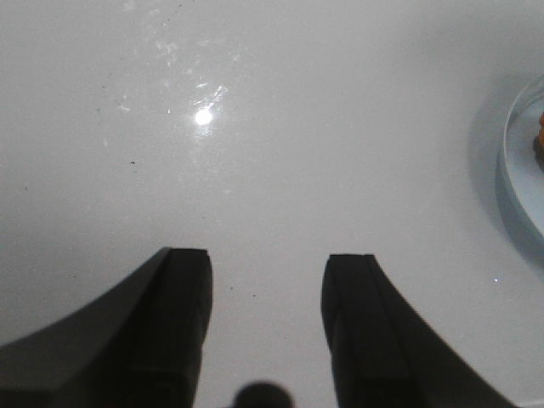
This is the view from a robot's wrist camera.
Give the depth of point (318,215) relative to the camera. Use cm. A rough figure will do. Reply in plain English. Answer: From where the picture was taken, point (318,215) is about 30 centimeters away.
What's the distance to point (398,52) from the camera position (cm)? A rough figure will do. Reply in plain English. Answer: Relative to the camera, point (398,52) sits at a depth of 35 centimeters.
What is the depth separation between point (301,364) and point (419,198), the farther of the two (cm)? A rough figure will do. Reply in plain English. Answer: Point (419,198) is farther from the camera than point (301,364) by 4 centimeters.
What's the depth to point (423,326) (cm)? A rough figure will do. Reply in plain English. Answer: Point (423,326) lies at roughly 8 centimeters from the camera.
How far back from the lens is point (512,369) (cm)? A rough figure will do. Reply in plain English. Answer: Relative to the camera, point (512,369) sits at a depth of 27 centimeters.
Estimate the real-world distance between point (318,215) and point (300,331). Use cm. A rough figure will do. Reply in plain English. Answer: The vector from point (318,215) to point (300,331) has a length of 8 centimeters.
